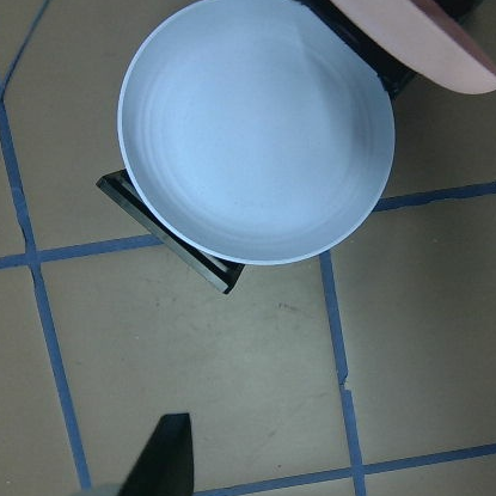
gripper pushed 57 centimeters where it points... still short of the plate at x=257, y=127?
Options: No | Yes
No
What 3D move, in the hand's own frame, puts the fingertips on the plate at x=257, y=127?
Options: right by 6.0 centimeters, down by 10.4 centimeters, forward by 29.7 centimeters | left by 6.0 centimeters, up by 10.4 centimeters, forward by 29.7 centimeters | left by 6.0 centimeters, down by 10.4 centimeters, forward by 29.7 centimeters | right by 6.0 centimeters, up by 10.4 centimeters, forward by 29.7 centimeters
left by 6.0 centimeters, up by 10.4 centimeters, forward by 29.7 centimeters
